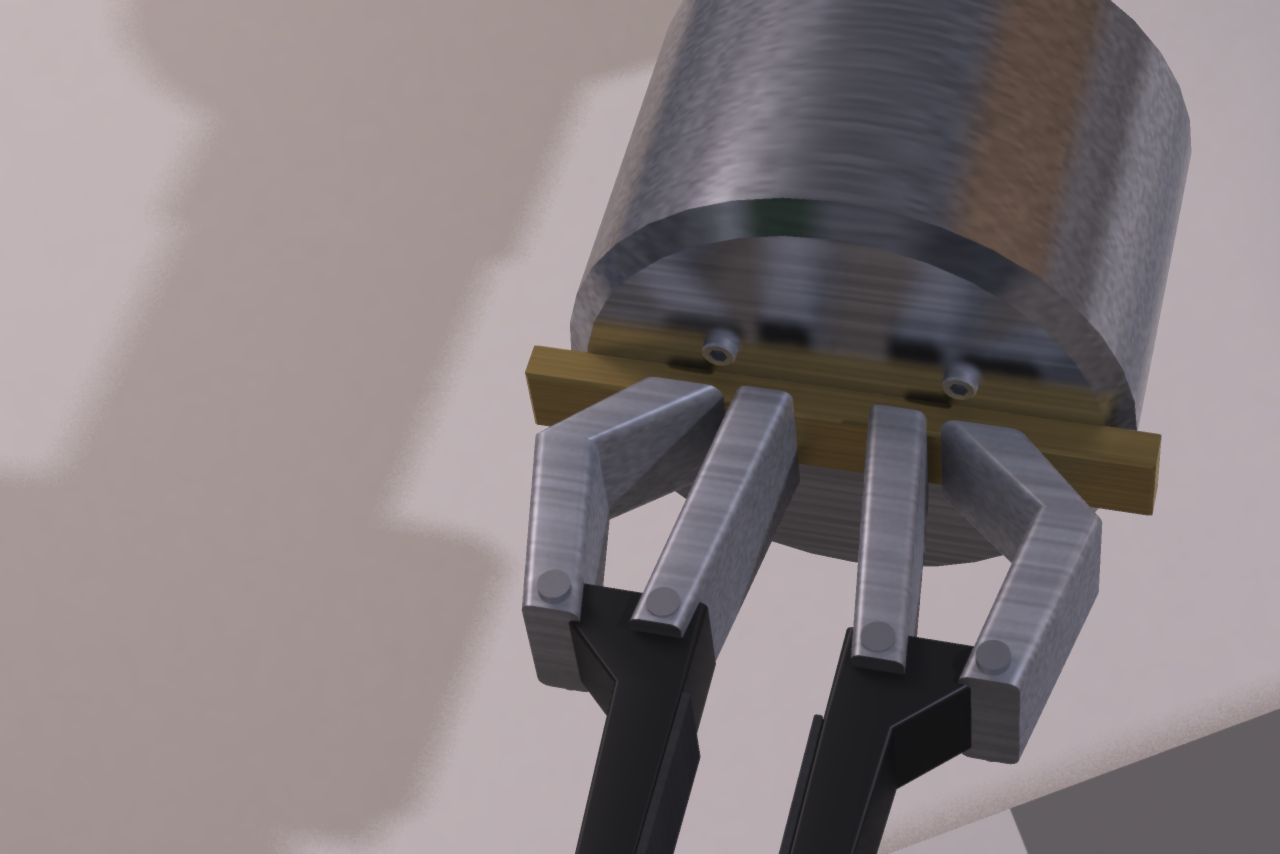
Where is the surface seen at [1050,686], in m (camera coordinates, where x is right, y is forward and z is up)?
(0.055, 0.389, -0.035)

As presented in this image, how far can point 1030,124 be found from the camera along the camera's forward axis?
0.395 meters

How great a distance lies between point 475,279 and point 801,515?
0.239 metres

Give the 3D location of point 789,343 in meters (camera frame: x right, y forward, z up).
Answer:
(0.021, 0.402, 0.012)

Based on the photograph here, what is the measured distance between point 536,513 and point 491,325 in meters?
0.261

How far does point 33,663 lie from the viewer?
0.630 meters

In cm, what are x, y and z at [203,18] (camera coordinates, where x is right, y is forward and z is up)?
(-11.1, 73.9, 10.4)

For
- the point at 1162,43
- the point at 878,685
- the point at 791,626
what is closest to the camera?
the point at 878,685

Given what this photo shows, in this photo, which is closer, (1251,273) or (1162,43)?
(1251,273)

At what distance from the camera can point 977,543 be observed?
43.0 cm

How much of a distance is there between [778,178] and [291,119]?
0.341 m

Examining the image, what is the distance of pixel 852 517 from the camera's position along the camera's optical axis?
432mm

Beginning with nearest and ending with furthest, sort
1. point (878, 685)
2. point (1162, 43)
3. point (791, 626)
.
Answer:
point (878, 685) → point (791, 626) → point (1162, 43)

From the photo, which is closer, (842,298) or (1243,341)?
(842,298)

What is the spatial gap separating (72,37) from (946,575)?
0.972 feet

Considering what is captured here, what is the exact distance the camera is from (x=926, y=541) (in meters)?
0.432

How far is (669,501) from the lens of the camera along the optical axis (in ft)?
2.001

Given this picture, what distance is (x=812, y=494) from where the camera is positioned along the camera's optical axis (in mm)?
430

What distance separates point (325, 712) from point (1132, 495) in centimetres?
24.6

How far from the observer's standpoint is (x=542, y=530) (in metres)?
0.392

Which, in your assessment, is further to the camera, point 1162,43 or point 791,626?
point 1162,43

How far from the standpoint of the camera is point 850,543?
438mm
